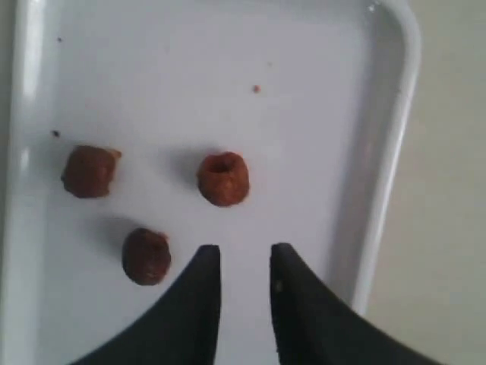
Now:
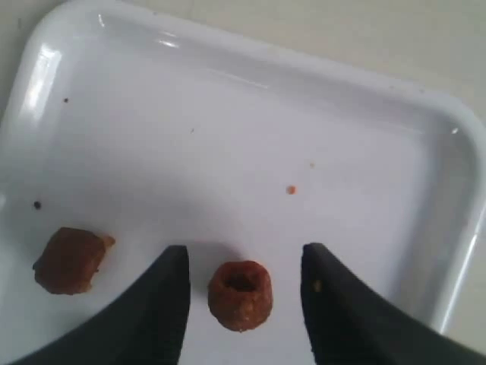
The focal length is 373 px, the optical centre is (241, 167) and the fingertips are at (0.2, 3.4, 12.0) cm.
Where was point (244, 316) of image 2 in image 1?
[226, 191]
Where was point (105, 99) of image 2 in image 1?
[91, 33]
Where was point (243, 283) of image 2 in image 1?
[223, 168]
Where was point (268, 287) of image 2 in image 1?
[243, 168]
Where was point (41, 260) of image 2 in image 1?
[65, 171]
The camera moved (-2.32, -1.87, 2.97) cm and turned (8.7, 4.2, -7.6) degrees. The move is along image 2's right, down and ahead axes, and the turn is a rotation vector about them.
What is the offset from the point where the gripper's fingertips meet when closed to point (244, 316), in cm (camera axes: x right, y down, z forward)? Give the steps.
In image 1: (226, 191)
Lens distortion: small
With the camera's turn undone = (226, 191) rotated by (-8.7, -4.2, 7.6) degrees = (191, 245)
Parallax in y = 245 − 316 = -71 px
Pixels from centre = 245 − 167 = 78 px
Depth = (focal length × move down − pixels from centre × move ahead) / parallax = (373 × (-1.87) − 78 × 2.97) / (-71) = (-697.51 − 231.66) / (-71) = -929.17 / (-71) = 13.1 cm
Right of the camera = (x − centre x) × depth / focal length = (244 − 241) × 13.1 / 373 = 0.1 cm
Down from the camera = (y − centre y) × depth / focal length = (316 − 167) × 13.1 / 373 = 5.2 cm
Offset = (right, down, depth) − fingertips = (0.1, 5.2, 13.1) − (0.2, 3.4, 12.0) = (-0.1, 1.8, 1.1) cm
Between the fingers? no
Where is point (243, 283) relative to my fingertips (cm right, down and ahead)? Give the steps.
In image 1: (223, 168)
Lens distortion: small
With the camera's turn undone = (223, 168) rotated by (-8.7, -4.2, 7.6) degrees = (191, 221)
Parallax in y = 221 − 283 = -62 px
Pixels from centre = 221 − 167 = 54 px
Depth = (focal length × move down − pixels from centre × move ahead) / parallax = (373 × (-1.87) − 54 × 2.97) / (-62) = (-697.51 − 160.38) / (-62) = -857.89 / (-62) = 13.8 cm
Right of the camera = (x − centre x) × depth / focal length = (243 − 241) × 13.8 / 373 = 0.1 cm
Down from the camera = (y − centre y) × depth / focal length = (283 − 167) × 13.8 / 373 = 4.3 cm
Offset = (right, down, depth) − fingertips = (0.1, 4.3, 13.8) − (0.2, 3.4, 12.0) = (-0.1, 0.9, 1.8) cm
Between the fingers? maybe
